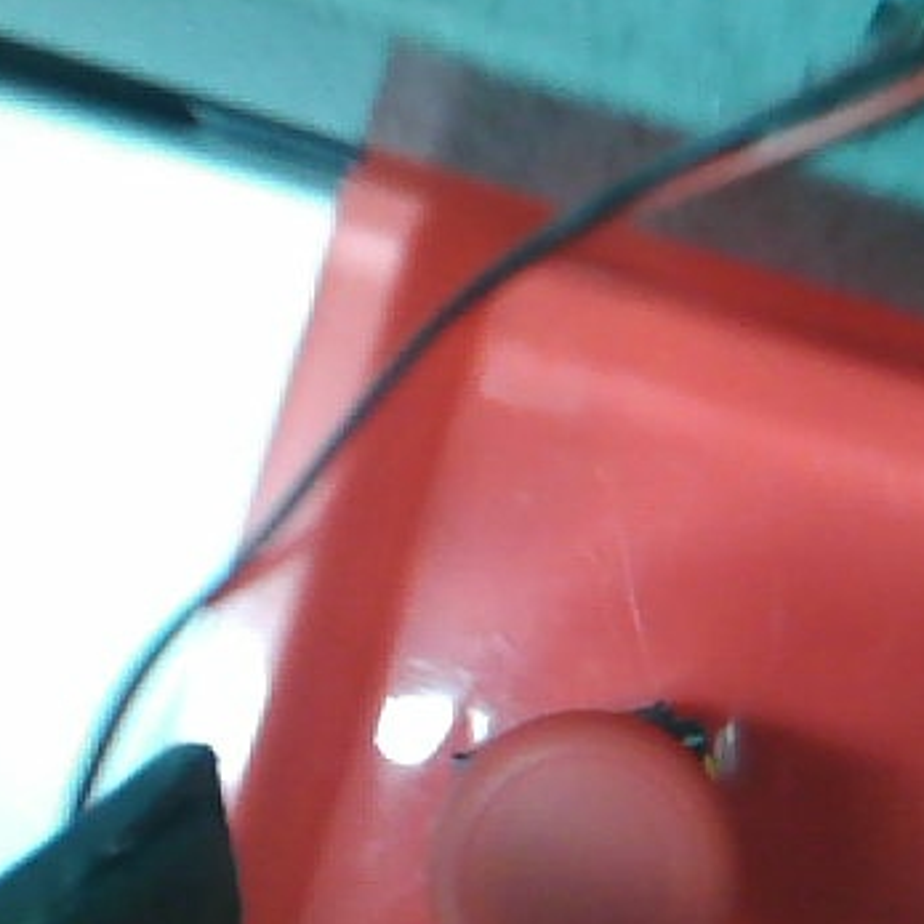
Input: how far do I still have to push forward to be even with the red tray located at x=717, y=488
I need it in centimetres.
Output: 12.9 centimetres more.
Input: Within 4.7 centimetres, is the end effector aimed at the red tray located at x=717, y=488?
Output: Yes
